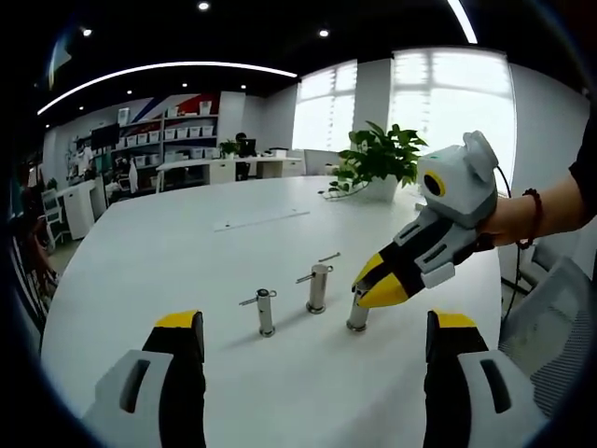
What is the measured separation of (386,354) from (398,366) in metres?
0.02

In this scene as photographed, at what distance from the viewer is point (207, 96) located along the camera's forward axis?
405.0cm

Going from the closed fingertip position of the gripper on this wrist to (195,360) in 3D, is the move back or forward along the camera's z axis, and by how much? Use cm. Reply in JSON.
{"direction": "back", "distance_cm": 5.9}

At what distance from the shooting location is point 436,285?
0.496 ft

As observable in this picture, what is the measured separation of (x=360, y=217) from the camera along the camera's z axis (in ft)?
2.02

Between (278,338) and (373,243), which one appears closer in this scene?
(278,338)

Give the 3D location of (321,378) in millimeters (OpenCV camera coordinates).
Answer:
(11, 149, 154)

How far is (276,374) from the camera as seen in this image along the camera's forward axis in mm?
154

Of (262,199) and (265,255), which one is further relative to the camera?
(262,199)

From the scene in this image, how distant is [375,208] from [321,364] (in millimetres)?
644

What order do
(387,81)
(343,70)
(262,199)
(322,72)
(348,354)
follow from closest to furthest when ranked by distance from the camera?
(348,354) → (262,199) → (387,81) → (343,70) → (322,72)

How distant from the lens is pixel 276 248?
1.283 feet

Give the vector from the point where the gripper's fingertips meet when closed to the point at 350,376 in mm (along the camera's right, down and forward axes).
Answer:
(37, 92, 40)

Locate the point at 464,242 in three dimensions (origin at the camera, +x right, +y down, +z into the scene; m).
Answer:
(0.137, 0.013, 0.137)

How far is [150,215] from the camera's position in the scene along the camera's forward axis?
1.635 ft

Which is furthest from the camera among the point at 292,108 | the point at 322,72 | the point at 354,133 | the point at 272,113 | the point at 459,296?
the point at 272,113

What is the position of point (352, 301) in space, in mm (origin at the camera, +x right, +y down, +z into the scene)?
(60, 106, 267)

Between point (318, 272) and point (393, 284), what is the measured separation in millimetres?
86

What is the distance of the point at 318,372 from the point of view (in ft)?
0.53

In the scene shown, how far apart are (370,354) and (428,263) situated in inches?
4.71

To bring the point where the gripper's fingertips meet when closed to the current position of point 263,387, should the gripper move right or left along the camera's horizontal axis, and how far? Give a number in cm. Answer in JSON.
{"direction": "left", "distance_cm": 4.8}

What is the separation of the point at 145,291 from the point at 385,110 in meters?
3.16

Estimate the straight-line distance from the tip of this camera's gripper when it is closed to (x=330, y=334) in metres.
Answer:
0.12

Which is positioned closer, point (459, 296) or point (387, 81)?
point (459, 296)

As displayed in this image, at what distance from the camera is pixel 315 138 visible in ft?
12.88

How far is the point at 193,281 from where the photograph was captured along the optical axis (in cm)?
26.6

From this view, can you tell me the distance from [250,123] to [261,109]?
0.60 metres
